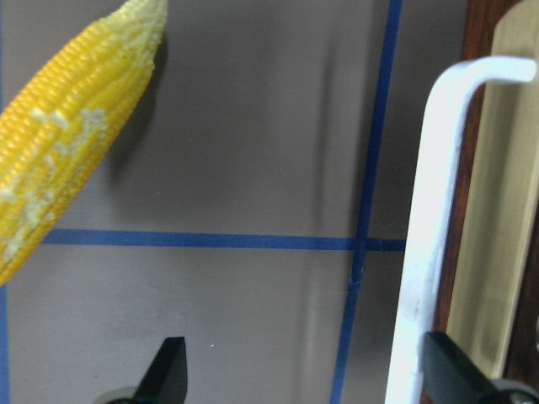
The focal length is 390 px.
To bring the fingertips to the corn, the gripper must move 115mm left, 93mm up and 40mm forward.
